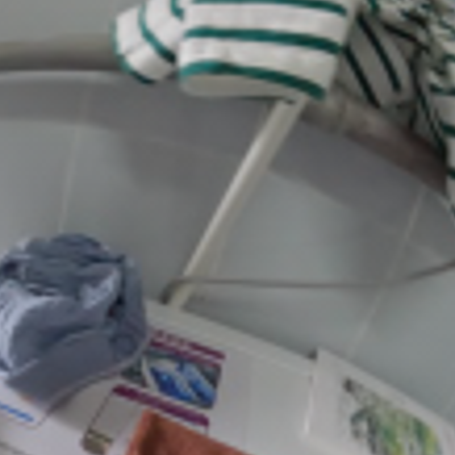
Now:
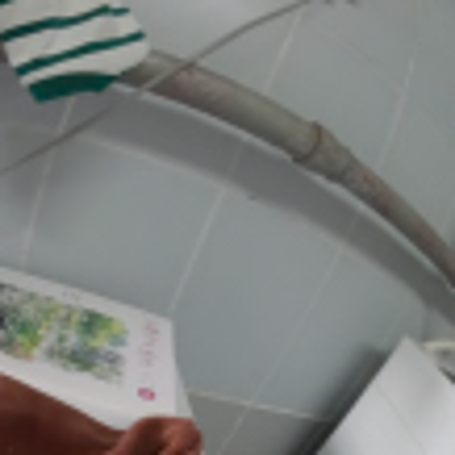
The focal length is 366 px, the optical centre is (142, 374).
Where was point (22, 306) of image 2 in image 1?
[376, 410]
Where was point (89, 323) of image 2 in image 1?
[419, 431]
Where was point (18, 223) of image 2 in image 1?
[358, 318]
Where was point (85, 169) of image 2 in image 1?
[421, 281]
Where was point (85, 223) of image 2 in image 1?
[411, 330]
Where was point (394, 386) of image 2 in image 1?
out of view
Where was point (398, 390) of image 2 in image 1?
out of view
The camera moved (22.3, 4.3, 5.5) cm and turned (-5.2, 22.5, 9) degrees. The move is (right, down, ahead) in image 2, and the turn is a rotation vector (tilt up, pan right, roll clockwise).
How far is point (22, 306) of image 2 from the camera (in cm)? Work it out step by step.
Same point in image 1: (376, 410)
Lens distortion: too large to triangulate
Depth by eye ≈ 34.4 cm
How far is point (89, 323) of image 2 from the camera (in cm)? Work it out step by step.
Same point in image 1: (419, 431)
Lens distortion: too large to triangulate
Depth by eye ≈ 36.3 cm
